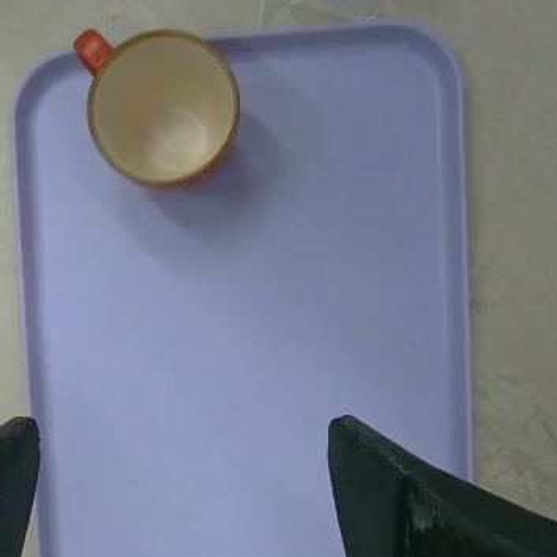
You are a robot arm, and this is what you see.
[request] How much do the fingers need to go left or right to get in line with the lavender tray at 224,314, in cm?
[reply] 2.1cm right, more or less.
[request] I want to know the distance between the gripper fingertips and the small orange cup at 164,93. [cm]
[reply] Approximately 17.3cm.
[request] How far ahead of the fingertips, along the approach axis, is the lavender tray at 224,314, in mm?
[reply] It's 137mm.
